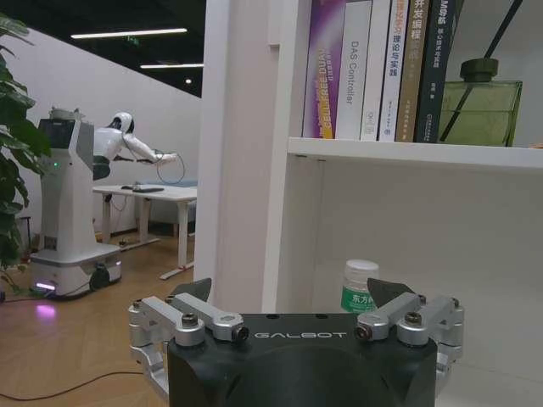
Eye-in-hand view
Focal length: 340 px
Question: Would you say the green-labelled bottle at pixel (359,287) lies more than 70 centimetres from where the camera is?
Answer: Nope.

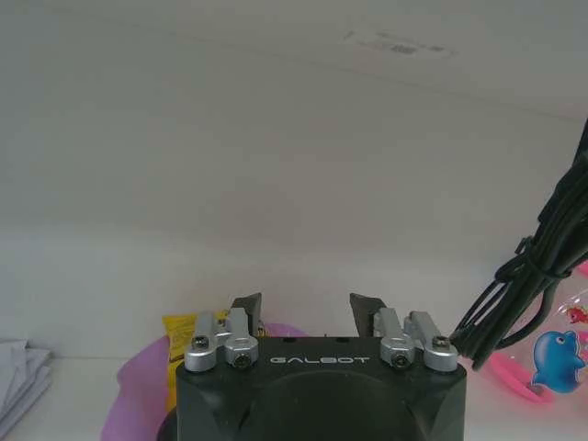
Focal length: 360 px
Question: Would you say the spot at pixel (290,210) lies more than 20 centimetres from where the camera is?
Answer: Yep.

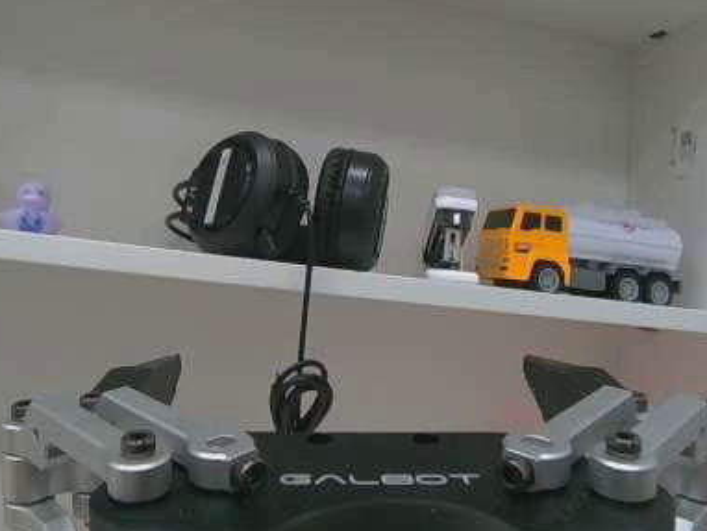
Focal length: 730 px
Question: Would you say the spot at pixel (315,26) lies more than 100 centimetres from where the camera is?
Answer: Nope.

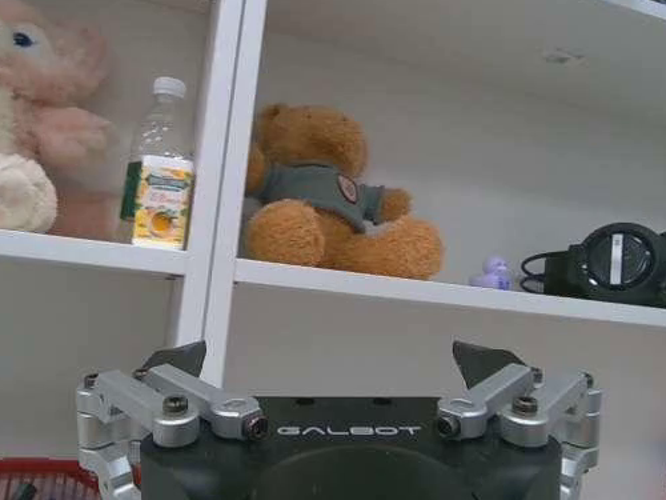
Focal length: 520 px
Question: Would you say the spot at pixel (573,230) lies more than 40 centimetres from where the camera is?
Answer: Yep.

